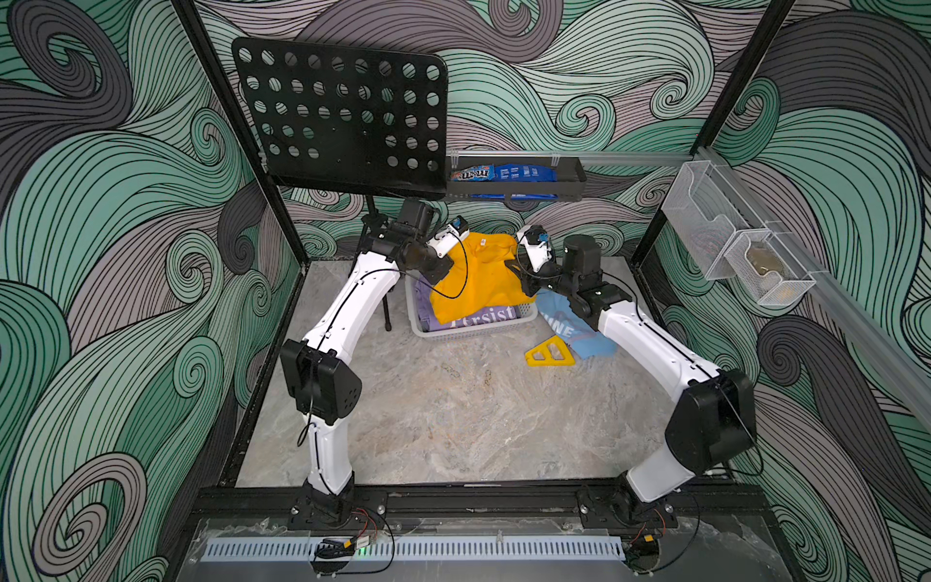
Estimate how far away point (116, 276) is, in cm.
58.2
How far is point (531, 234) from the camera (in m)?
0.678
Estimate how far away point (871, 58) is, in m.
0.577
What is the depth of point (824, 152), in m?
0.645
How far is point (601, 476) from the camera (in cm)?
80.4
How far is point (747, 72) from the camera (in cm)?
80.4
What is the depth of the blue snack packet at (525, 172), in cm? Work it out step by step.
Physical span ≈ 16.6 cm
Edges: (494, 172), (556, 172)
Span in the image = 556 - 494 = 62 px
Focal length ≈ 350 px
Depth = focal length * physical span / span in the image = 350 * 16.6 / 62 = 93.7 cm
